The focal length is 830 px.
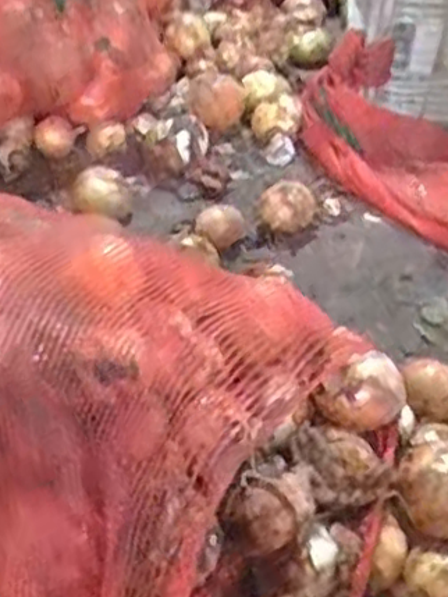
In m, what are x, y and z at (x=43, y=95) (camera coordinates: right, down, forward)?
(-0.285, -0.322, 1.292)

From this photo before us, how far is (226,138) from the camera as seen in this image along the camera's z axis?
59.99 inches

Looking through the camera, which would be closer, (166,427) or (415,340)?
(166,427)

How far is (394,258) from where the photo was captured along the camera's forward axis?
4.054 feet

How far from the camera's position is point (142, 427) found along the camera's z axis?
2.131 feet

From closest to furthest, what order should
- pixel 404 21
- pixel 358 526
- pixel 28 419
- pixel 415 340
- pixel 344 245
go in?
pixel 28 419, pixel 358 526, pixel 415 340, pixel 344 245, pixel 404 21

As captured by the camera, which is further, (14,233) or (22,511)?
(14,233)

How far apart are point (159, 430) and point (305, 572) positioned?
176mm

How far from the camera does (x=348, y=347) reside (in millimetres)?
820

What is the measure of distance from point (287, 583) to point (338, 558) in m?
0.061

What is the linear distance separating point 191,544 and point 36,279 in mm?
250

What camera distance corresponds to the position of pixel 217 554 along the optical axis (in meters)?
0.681

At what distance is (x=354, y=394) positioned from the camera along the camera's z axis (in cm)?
79.5

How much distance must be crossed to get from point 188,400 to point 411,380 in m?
0.344

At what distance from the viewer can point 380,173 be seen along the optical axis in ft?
4.428

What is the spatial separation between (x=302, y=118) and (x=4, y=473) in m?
0.961

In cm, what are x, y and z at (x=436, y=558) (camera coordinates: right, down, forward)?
(18.7, 23.3, 76.8)

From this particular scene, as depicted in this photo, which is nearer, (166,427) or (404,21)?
(166,427)

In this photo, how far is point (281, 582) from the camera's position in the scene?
700mm

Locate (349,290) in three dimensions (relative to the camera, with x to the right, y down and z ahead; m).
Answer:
(0.168, -0.011, 1.159)

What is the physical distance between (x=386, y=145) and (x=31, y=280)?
0.846 m

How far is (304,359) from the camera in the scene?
79.7cm

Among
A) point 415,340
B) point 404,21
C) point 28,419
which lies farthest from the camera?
point 404,21
